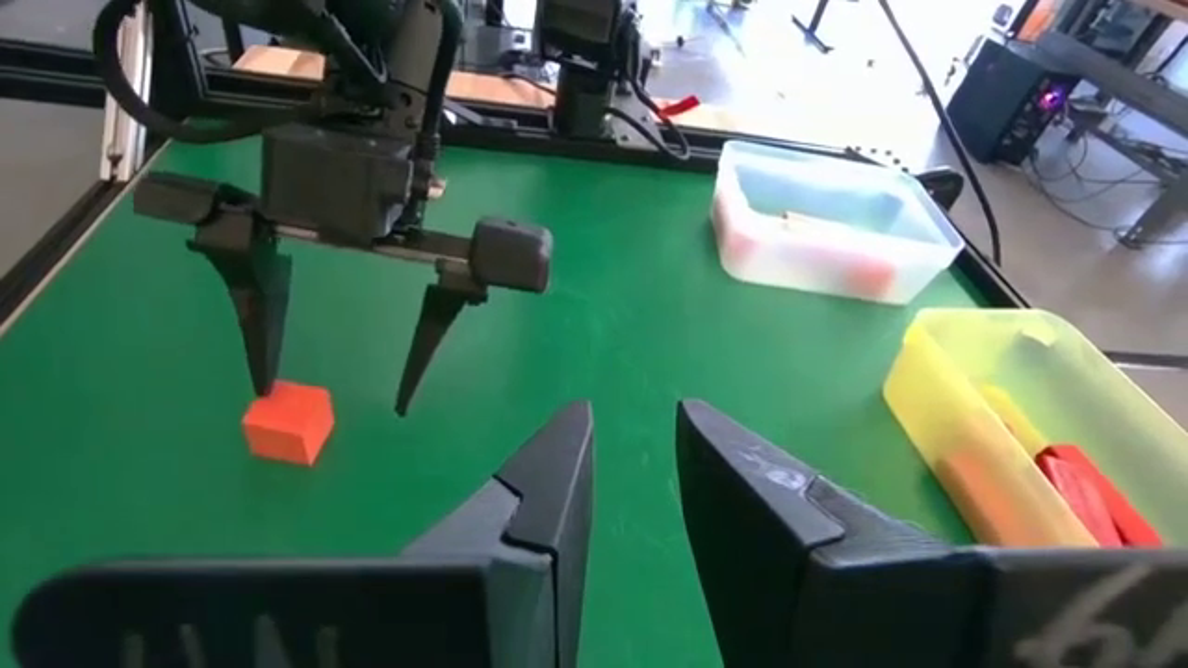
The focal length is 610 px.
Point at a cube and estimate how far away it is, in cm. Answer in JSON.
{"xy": [288, 422], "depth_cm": 29.1}
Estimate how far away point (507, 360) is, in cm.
38.6
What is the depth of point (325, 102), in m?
0.256
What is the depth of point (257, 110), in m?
0.537
